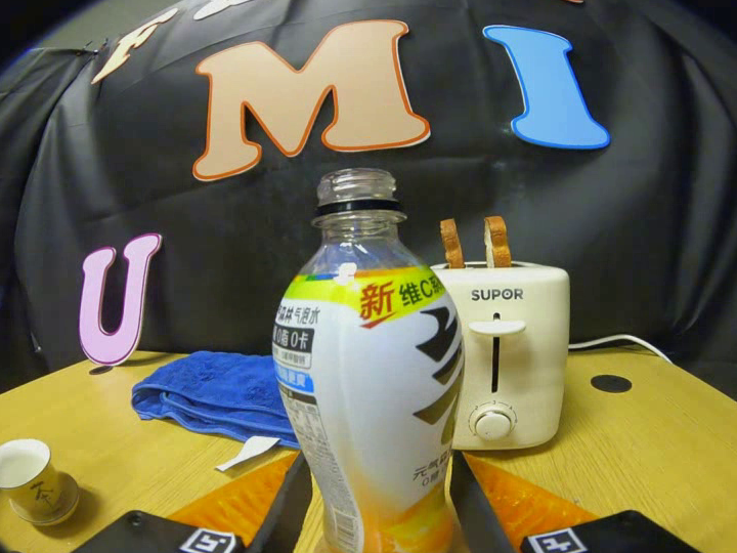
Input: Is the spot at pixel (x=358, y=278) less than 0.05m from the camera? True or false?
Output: False.
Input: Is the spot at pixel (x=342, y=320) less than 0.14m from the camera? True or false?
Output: True.
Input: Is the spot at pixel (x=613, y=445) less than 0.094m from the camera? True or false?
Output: False.
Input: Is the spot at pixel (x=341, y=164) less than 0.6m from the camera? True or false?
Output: True.
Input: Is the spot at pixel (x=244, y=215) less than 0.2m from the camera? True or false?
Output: False.
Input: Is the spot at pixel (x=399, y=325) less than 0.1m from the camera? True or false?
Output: True.
